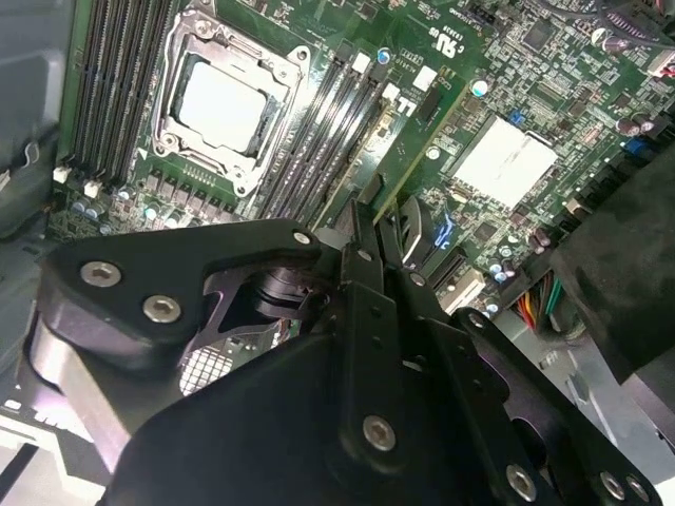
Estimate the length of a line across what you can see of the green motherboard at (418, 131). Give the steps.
Real size ≈ 33.1 cm
Endpoints: (65, 98), (620, 150)
Size in pixels = √((620 − 65)² + (150 − 98)²) = 557 px
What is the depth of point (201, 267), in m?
0.085
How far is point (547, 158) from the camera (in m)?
0.237
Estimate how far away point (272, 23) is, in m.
0.218
